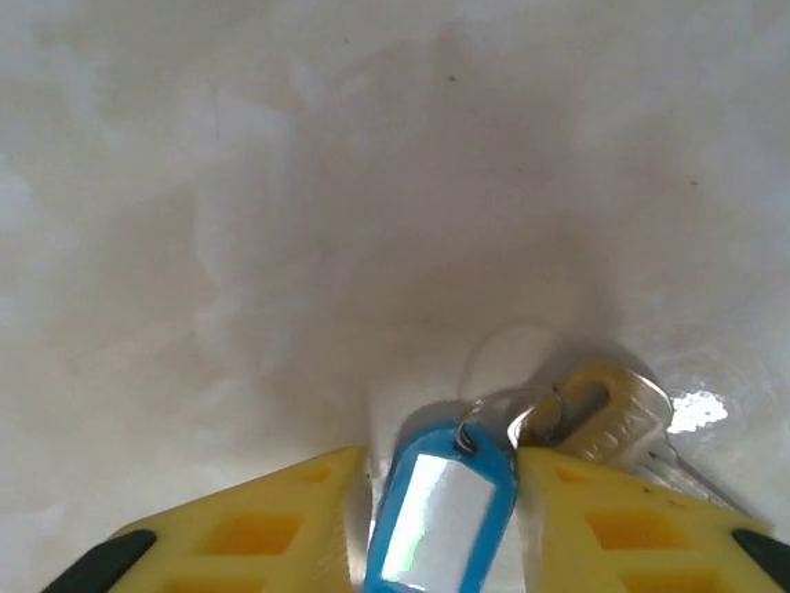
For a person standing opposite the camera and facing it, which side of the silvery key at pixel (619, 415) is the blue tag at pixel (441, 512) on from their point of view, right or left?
right

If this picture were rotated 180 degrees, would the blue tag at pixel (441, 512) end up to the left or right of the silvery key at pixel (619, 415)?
right

